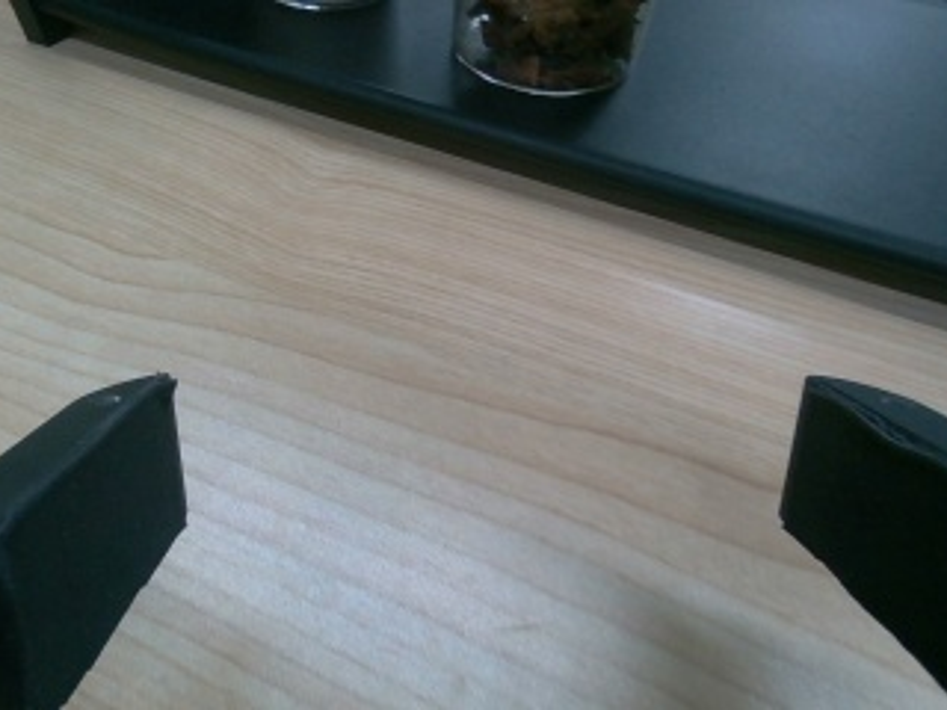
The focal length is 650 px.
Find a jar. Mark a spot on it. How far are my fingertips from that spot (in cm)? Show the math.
Where the fingertips would meet: at (478, 392), depth ≈ 11.2 cm
Jar: at (548, 48), depth ≈ 19.7 cm
Ahead = object depth − fingertip depth = 19.7 − 11.2 = 8.5 cm
Right of the fingertips ≈ 2.8 cm
Down from the fingertips ≈ -10.0 cm
Distance = √(ahead² + right² + down²) = √(8.5² + 2.8² + (-10.0)²) = 13.4 cm
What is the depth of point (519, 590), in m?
0.116
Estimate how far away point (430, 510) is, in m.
0.125
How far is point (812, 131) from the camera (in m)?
0.198
